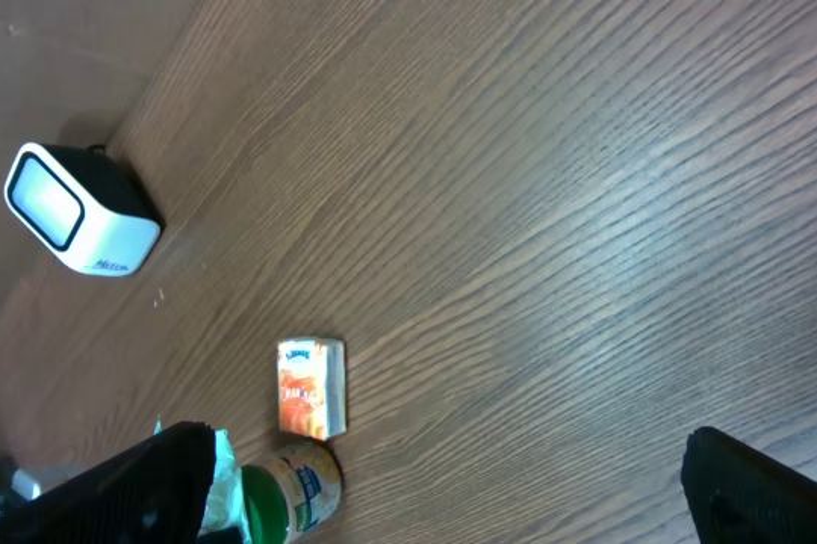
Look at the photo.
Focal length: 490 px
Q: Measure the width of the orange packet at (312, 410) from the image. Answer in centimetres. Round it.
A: 5 centimetres
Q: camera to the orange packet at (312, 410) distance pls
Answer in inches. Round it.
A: 15 inches
